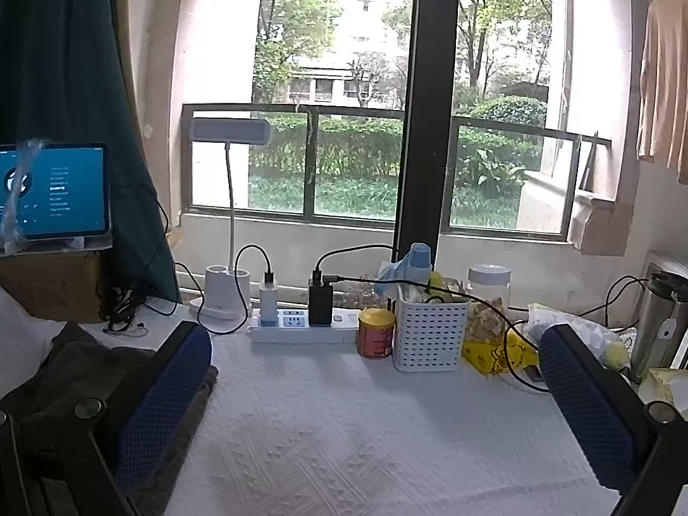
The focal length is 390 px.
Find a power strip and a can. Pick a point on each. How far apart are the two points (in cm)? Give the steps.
Power strip: pixel (301, 332), depth ≈ 55.6 cm
Can: pixel (377, 332), depth ≈ 52.5 cm
Difference in the image plane ≈ 11.3 cm
Depth difference = 55.6 − 52.5 = 3.1 cm
Straight-line distance = √(difference in the image plane² + depth difference²) = √(11.3² + 3.1²) = 11.7 cm
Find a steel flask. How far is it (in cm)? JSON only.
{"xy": [663, 325], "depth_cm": 37.7}
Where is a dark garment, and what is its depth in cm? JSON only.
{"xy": [62, 399], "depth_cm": 31.6}
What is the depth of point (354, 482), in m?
0.305
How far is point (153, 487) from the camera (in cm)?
25.2
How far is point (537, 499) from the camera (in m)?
0.271
